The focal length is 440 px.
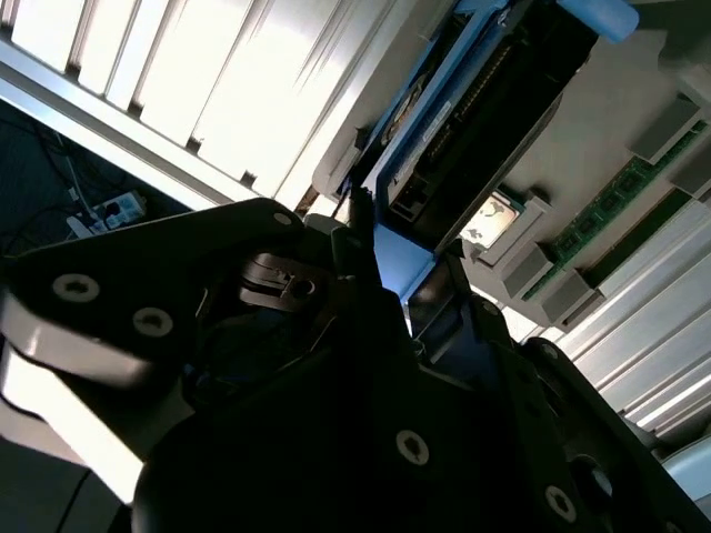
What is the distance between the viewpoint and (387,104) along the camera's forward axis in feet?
0.830

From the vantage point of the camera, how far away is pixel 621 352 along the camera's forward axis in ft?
1.111

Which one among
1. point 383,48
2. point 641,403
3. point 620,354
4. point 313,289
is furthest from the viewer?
point 641,403

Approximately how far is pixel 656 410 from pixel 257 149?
38.2cm

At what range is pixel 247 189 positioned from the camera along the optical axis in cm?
28.9

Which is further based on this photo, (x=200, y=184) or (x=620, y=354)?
(x=620, y=354)

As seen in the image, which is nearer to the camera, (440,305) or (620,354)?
(440,305)

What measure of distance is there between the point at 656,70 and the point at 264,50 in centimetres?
21.5

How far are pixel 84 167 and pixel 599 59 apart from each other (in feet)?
4.052

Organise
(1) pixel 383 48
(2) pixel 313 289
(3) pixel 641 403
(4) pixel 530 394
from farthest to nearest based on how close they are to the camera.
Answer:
(3) pixel 641 403
(1) pixel 383 48
(2) pixel 313 289
(4) pixel 530 394

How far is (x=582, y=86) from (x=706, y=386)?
27.6 centimetres

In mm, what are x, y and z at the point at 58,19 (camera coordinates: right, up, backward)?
(-166, 138, -245)

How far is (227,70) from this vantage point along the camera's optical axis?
0.254 m

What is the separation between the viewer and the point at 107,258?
0.246ft

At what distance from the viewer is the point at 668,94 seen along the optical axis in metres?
0.240

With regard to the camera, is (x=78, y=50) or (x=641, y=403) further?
(x=641, y=403)

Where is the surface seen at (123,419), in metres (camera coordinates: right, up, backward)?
(-0.033, -0.022, -0.063)

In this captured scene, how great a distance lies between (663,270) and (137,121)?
36.3 cm

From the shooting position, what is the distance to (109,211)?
117.6cm

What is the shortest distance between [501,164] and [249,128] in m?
0.190

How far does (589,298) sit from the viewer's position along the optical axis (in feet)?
0.926

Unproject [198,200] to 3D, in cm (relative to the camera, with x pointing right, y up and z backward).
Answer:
(-10.4, 4.3, -29.4)

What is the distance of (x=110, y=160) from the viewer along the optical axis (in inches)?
11.18
